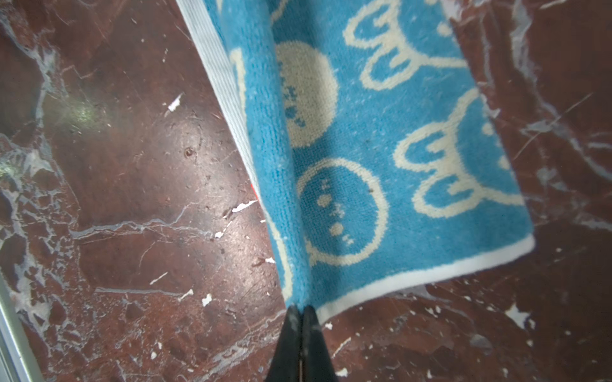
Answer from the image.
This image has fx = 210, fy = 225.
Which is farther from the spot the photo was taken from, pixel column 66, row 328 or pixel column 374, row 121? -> pixel column 66, row 328
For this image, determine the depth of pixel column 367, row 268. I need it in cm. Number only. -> 11.0
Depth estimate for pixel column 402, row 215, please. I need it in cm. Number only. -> 10.7
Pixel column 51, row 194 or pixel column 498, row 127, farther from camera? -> pixel column 51, row 194
